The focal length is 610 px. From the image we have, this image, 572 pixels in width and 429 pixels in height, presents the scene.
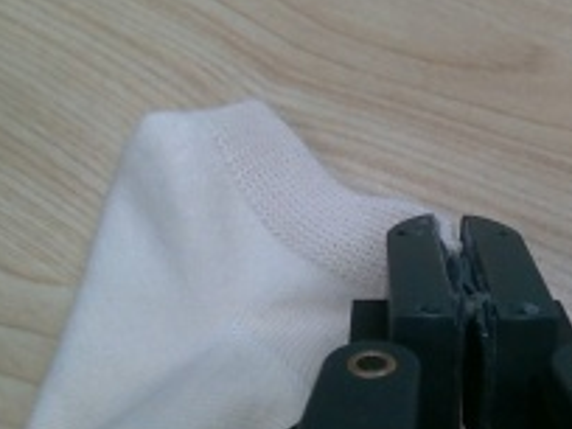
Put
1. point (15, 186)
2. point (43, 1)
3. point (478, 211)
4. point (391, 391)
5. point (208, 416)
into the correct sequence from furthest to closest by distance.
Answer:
point (43, 1), point (15, 186), point (478, 211), point (208, 416), point (391, 391)

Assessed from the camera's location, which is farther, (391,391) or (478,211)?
(478,211)

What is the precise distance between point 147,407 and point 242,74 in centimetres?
8.2

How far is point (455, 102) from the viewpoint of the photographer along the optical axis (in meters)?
0.132

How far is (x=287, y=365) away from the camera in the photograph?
92 mm

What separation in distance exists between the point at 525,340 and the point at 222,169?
0.252ft

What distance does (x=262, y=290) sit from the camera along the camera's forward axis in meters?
0.100

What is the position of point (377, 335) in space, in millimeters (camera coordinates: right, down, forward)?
(12, 15, 76)

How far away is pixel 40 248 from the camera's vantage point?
0.138m

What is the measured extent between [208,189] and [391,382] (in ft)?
0.218

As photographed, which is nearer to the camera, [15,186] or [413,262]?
[413,262]

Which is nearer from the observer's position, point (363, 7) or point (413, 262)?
point (413, 262)

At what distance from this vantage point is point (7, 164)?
0.150 meters

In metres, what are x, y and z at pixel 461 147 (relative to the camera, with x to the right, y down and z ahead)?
(0.037, -0.014, 0.127)

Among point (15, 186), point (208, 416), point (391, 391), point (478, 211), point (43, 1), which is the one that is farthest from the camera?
point (43, 1)

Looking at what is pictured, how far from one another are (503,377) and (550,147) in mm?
71

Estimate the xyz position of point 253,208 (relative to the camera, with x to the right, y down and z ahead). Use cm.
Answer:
(-0.5, -0.1, 11.7)

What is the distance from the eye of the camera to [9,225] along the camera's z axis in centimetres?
14.2

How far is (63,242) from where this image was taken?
0.138 meters

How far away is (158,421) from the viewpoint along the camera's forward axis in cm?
9.1

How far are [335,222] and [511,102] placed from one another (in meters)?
0.055

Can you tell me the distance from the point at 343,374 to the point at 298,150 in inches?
2.89

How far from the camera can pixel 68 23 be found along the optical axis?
166 mm
